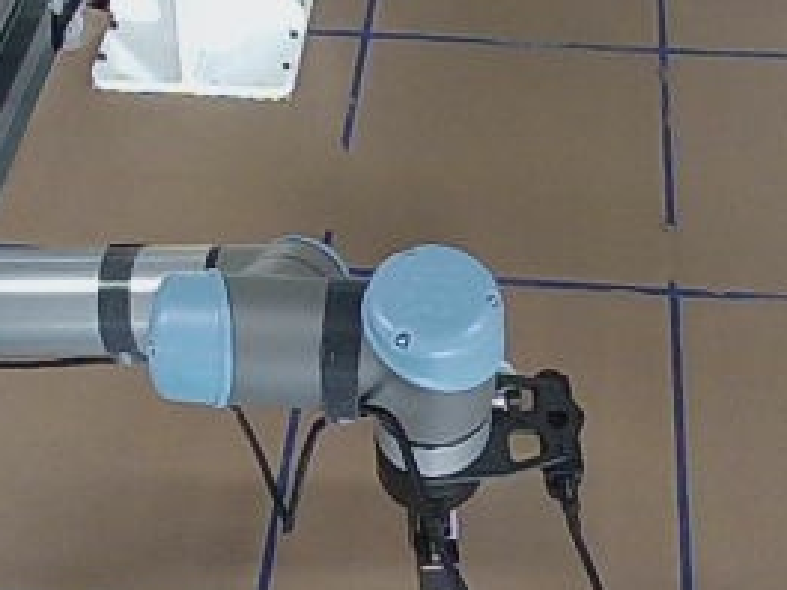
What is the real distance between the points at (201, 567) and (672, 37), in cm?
91.8
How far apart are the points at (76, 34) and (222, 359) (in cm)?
103.0
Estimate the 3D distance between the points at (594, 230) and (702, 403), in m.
0.254
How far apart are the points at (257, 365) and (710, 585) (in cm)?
60.9
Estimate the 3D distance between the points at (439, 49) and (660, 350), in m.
0.535
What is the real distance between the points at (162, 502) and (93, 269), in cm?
43.0
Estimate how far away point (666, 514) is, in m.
1.085
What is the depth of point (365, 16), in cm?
150.7
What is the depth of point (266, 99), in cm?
140.5
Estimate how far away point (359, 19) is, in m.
1.505
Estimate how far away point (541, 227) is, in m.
1.293
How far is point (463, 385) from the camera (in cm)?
59.6
